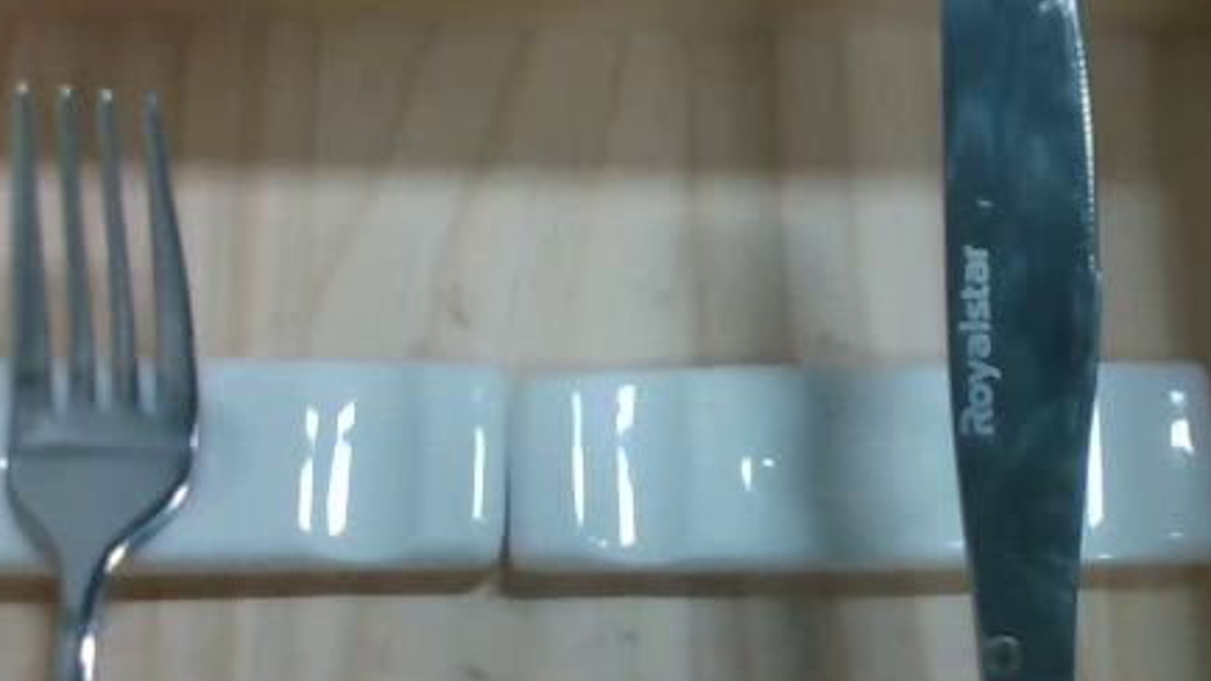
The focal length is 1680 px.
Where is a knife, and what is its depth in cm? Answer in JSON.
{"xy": [1017, 369], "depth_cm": 18.0}
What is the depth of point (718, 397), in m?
0.268
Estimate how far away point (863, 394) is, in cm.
26.9
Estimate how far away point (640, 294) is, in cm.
28.2
